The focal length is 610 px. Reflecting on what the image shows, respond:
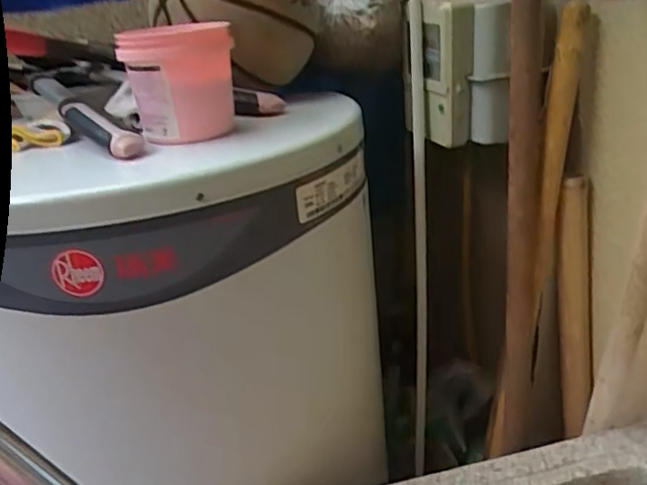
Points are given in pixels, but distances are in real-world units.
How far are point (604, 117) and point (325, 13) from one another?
0.399 meters

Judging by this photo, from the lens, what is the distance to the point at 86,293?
1.885ft

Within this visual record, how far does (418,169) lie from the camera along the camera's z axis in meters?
1.041

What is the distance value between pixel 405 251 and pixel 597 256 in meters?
0.407

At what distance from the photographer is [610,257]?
0.835 m

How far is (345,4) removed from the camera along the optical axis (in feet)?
2.735

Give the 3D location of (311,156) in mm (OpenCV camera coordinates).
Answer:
(-12, -88, 628)

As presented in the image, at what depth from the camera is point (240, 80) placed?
0.779m

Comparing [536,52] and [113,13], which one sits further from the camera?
[113,13]

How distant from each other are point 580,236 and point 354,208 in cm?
34.4

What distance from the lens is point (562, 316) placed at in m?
0.921

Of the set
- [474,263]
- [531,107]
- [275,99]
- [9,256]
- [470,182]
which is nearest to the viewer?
[9,256]

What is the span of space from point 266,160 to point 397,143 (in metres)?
0.479

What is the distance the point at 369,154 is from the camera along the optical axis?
105.1 centimetres

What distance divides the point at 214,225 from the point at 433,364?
2.578ft

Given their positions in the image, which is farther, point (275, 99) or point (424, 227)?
point (424, 227)

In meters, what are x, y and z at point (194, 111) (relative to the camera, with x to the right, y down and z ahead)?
(-0.133, -0.135, 0.631)

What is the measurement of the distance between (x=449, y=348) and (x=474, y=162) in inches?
16.74

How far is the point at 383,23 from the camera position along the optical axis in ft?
2.714

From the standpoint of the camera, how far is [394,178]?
1.085 meters

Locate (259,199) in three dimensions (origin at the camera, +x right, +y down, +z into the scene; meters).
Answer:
(-0.060, -0.041, 0.581)

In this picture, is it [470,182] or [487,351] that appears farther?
[487,351]

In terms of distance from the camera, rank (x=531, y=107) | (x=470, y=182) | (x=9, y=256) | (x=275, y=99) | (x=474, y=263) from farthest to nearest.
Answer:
(x=474, y=263)
(x=470, y=182)
(x=531, y=107)
(x=275, y=99)
(x=9, y=256)
